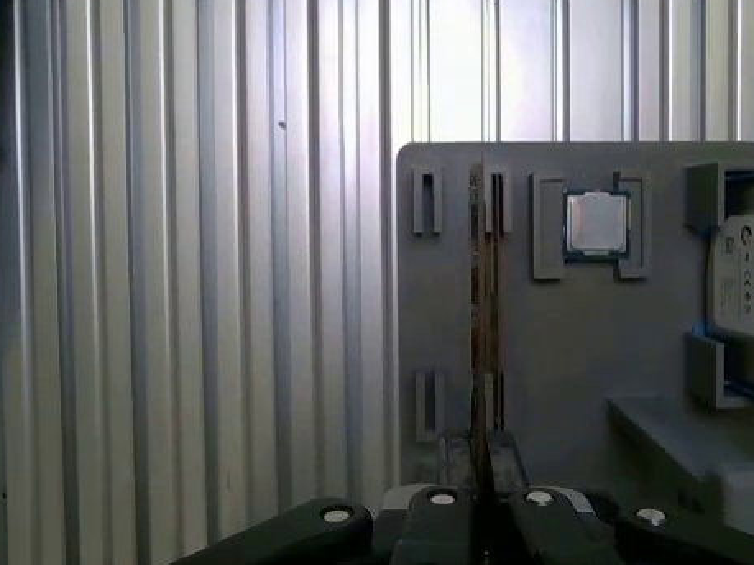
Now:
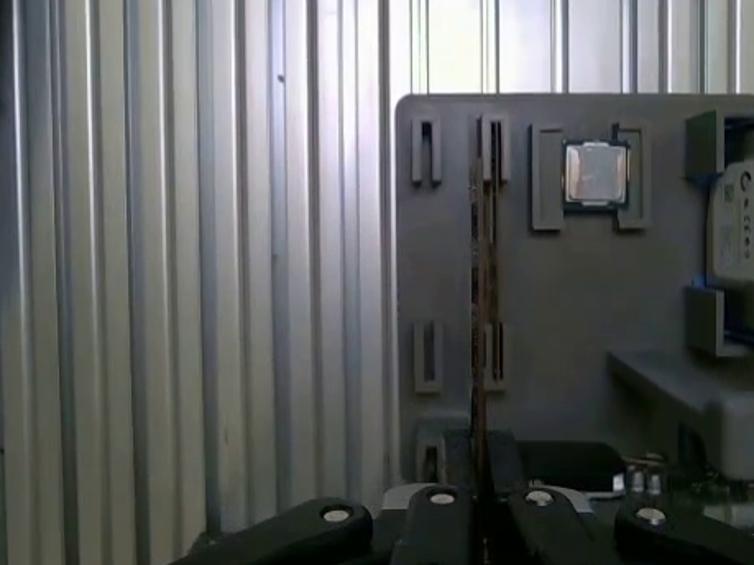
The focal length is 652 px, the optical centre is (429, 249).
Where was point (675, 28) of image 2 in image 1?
[676, 75]
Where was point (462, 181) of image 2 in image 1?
[463, 231]
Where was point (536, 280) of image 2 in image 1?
[537, 327]
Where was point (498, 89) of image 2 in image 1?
[499, 136]
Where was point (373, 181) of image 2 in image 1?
[374, 229]
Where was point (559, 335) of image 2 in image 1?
[560, 383]
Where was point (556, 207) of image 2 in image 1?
[557, 256]
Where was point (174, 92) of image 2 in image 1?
[176, 141]
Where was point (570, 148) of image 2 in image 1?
[571, 198]
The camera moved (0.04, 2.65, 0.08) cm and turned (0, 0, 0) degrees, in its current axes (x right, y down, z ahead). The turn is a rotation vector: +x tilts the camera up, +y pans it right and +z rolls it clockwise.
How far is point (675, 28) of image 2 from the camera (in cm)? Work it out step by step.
Match in image 1: (676, 75)
Lens distortion: small
Without the rotation = (676, 75) rotated by (0, 0, 0) degrees = (676, 75)
Disparity in y = 75 - 28 = 47 px
Pixels from centre = 75 - 249 = -174 px
Depth = (focal length * move down - pixels from centre * move ahead) / disparity = (652 * 2.65 - (-174) * 0.08) / 47 = (1727.8 - (-13.92)) / 47 = 1741.72 / 47 = 37.1 cm
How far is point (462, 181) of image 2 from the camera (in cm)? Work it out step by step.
Match in image 1: (463, 231)
Lens distortion: small
Without the rotation = (463, 231) rotated by (0, 0, 0) degrees = (463, 231)
Disparity in y = 231 - 181 = 50 px
Pixels from centre = 231 - 249 = -18 px
Depth = (focal length * move down - pixels from centre * move ahead) / disparity = (652 * 2.65 - (-18) * 0.08) / 50 = (1727.8 - (-1.44)) / 50 = 1729.24 / 50 = 34.6 cm
